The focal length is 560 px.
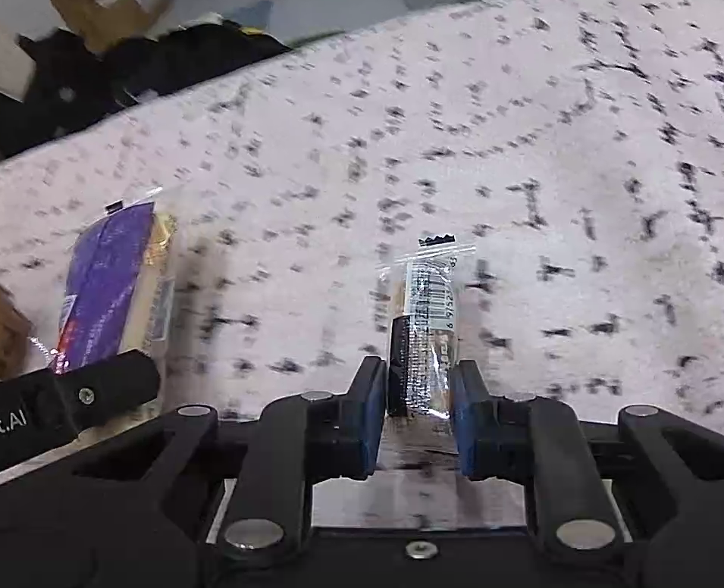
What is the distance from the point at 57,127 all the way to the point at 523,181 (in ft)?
4.715

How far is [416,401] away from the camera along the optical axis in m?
0.134

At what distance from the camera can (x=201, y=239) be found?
276 millimetres

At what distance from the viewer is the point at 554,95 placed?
8.38 inches

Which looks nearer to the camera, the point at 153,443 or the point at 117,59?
the point at 153,443

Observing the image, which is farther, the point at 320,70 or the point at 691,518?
the point at 320,70

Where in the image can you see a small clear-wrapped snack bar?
(425, 312)

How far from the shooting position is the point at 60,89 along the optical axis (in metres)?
1.236

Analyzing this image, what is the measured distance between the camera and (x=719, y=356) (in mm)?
134

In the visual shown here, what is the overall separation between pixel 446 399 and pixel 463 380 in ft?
0.050

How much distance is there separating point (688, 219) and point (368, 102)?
17.5cm

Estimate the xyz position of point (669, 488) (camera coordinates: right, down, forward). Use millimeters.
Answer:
(39, 26, 62)

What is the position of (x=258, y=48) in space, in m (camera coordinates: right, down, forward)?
(-0.212, -0.475, 1.028)

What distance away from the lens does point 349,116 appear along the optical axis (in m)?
0.275

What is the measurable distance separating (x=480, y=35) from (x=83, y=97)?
1.323 metres

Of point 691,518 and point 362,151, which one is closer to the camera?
point 691,518

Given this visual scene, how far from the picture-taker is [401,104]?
0.876ft

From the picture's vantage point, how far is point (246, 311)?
23.8cm
